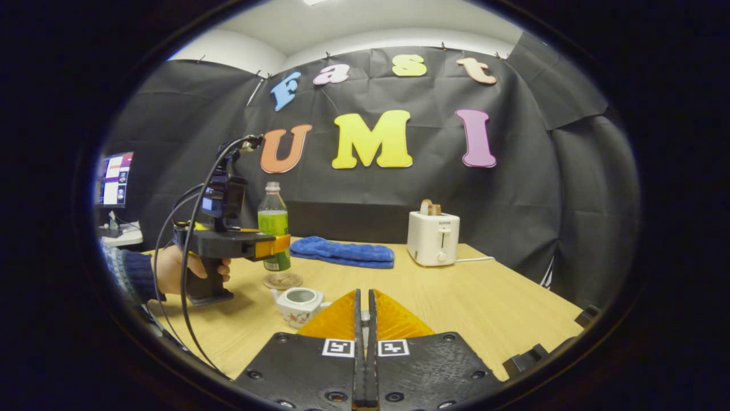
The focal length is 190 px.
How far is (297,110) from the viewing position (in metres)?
0.84

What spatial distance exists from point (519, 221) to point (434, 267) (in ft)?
1.52

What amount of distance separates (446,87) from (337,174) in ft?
2.43

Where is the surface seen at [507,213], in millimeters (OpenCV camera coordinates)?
(574, 19, 583)

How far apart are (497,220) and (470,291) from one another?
447 millimetres

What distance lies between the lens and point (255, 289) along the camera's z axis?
0.30 metres

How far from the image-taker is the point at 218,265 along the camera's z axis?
184mm

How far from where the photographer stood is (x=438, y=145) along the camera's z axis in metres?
0.66

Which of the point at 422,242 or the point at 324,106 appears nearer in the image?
the point at 422,242

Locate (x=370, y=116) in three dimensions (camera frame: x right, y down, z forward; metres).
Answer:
(0.017, -0.485, 0.740)

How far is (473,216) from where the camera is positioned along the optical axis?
64.2cm

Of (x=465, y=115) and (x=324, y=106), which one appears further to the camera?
(x=324, y=106)

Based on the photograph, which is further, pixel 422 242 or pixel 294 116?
pixel 294 116

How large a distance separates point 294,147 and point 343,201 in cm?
42.4

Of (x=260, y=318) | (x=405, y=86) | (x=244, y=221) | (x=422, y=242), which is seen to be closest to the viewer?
(x=260, y=318)

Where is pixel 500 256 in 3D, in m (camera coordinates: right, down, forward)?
(0.565, 0.225, 0.595)

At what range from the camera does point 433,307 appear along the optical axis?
0.28 metres

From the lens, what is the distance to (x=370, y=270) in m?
0.47

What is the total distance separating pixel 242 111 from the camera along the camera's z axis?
92.8 cm

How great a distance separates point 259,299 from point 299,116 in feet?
3.21

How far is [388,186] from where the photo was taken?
713mm

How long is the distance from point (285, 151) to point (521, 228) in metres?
1.19

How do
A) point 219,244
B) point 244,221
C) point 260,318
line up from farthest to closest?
point 244,221
point 260,318
point 219,244
